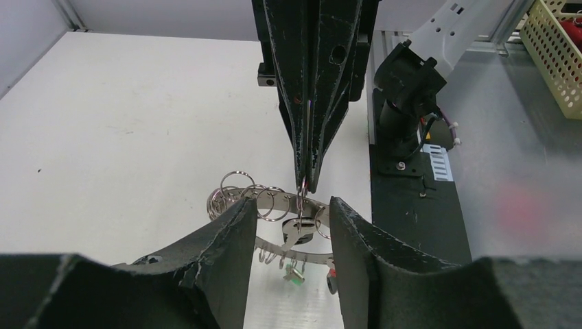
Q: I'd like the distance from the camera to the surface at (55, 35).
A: The camera is 62.3 centimetres from the surface at (55, 35).
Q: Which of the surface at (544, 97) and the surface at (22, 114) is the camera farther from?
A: The surface at (544, 97), by depth.
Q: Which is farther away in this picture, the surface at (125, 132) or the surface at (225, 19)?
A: The surface at (225, 19) sits farther back.
